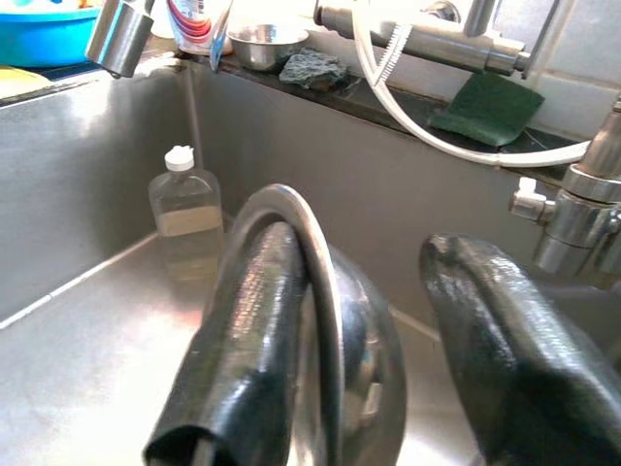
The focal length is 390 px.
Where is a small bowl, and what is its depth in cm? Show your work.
Pixel: (264, 48)
Endpoints: (234, 48), (298, 48)
Span in the image = 298 - 234 = 64 px
True span ≈ 7.0 cm
Distance from the camera = focal length × true span / span in the image = 390 × 7.0 / 64 = 42.7 cm
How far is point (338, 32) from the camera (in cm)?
35.6
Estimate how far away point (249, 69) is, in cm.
42.9
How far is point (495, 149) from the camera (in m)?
0.304
